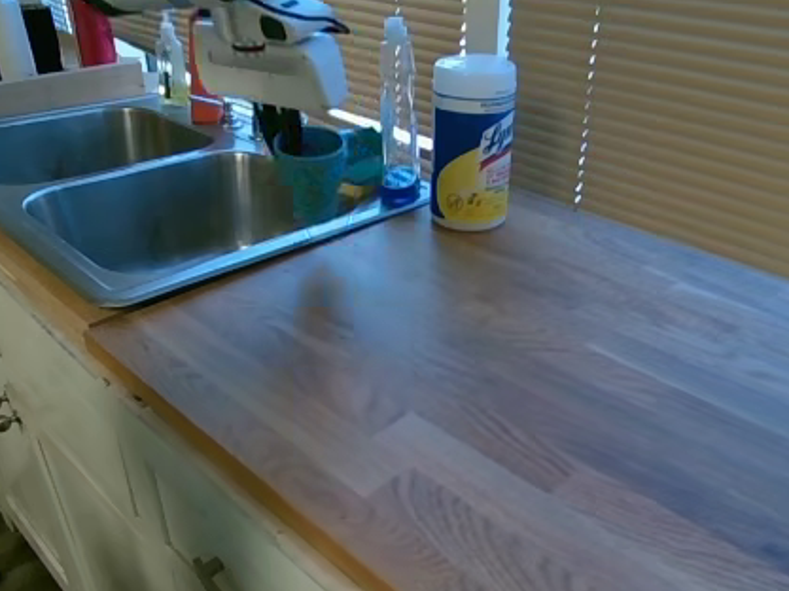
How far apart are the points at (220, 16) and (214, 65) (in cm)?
9.6
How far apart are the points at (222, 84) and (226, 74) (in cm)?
1.6
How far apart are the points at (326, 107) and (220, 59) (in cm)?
15.6
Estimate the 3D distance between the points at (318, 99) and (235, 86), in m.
0.127
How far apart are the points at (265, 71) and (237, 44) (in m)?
0.039
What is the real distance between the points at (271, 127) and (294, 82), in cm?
8.8
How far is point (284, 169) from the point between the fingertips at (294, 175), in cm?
1.6
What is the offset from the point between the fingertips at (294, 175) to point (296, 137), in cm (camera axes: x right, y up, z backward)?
0.9, 3.5, 4.0
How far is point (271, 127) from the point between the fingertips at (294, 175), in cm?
6.6
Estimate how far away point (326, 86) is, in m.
0.769
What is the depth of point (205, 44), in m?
0.837
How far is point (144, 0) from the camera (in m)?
0.677
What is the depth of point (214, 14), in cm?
76.6
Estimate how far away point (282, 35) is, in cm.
74.0
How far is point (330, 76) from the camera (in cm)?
77.0
